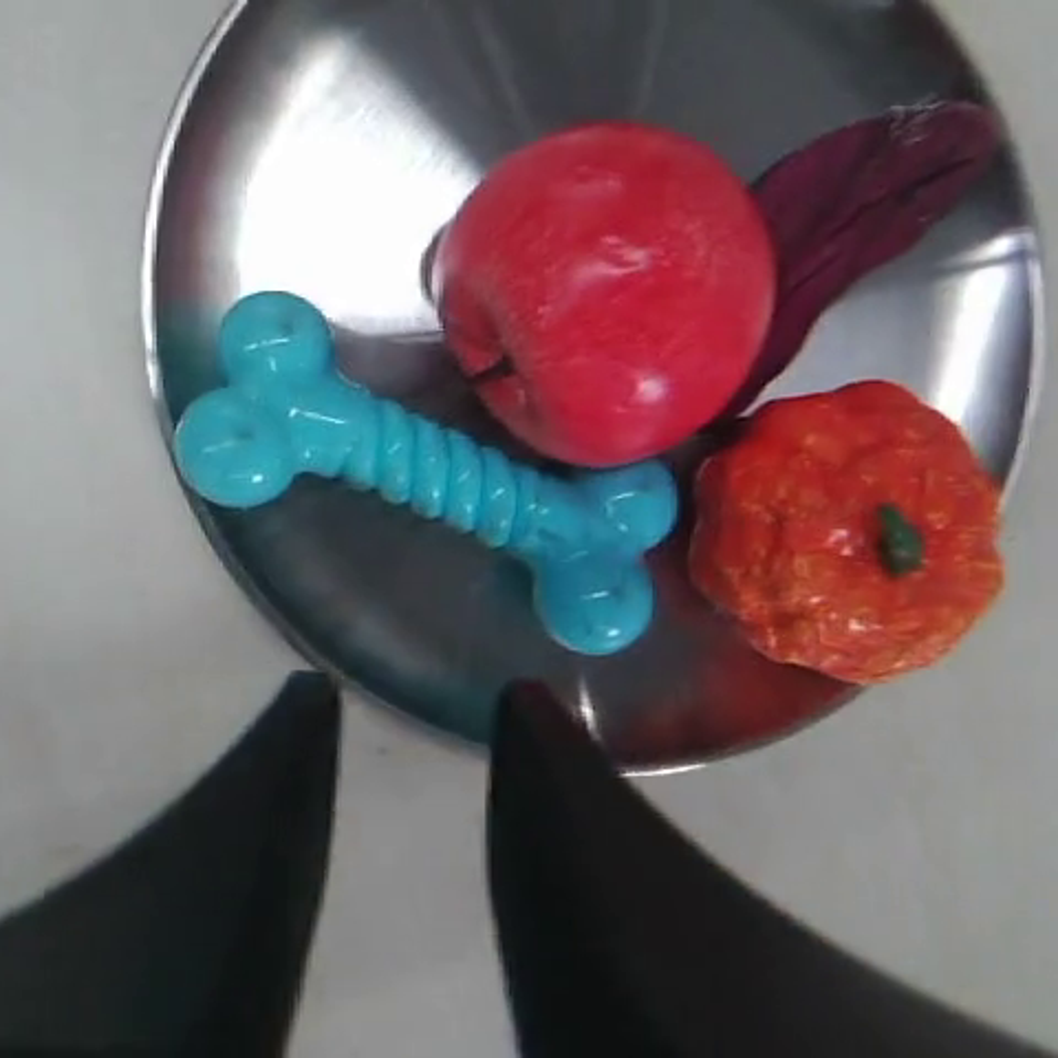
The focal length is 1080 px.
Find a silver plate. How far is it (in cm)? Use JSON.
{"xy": [287, 133], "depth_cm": 30.3}
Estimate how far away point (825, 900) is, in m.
0.346
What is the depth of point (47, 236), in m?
0.295
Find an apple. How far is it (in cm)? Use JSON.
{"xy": [607, 287], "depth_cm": 24.3}
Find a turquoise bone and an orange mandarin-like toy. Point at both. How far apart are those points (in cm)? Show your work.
Turquoise bone: pixel (430, 468), depth ≈ 28.6 cm
Orange mandarin-like toy: pixel (849, 530), depth ≈ 28.5 cm
Gap across the image ≈ 11.0 cm
Depth gap = 28.6 - 28.5 = 0.1 cm
Distance = sqrt(gap across the image^2 + depth gap^2) = sqrt(11.0^2 + 0.1^2) = 11.0 cm
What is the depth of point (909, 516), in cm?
28.5
